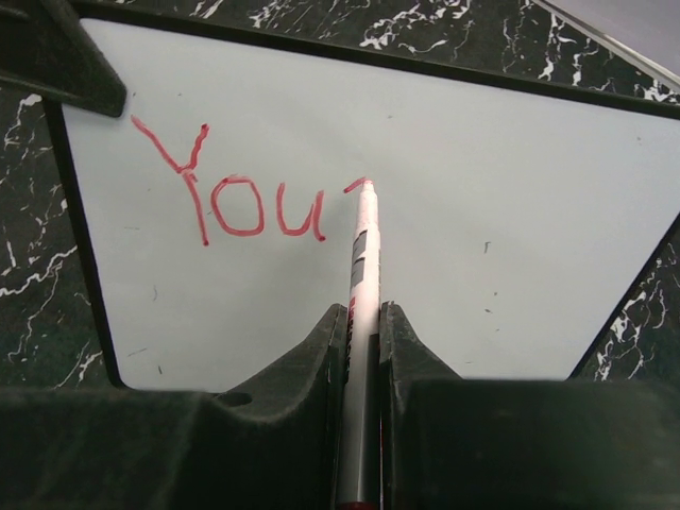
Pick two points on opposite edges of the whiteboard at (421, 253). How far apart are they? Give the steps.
Physical size: about 28.7 cm
Endpoints: (81, 198), (629, 287)
Size in pixels = sqrt((629 - 81)^2 + (287 - 198)^2) = 555 px
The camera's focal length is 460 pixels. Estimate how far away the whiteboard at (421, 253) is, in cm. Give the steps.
Depth = focal length * physical size / size in pixels = 460 * 28.7 / 555 = 23.8 cm
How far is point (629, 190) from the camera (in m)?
0.229
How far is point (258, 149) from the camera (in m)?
0.188
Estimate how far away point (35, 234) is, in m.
0.294
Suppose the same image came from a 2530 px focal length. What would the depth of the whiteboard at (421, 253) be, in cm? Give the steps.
Depth = focal length * physical size / size in pixels = 2530 * 28.7 / 555 = 130.8 cm
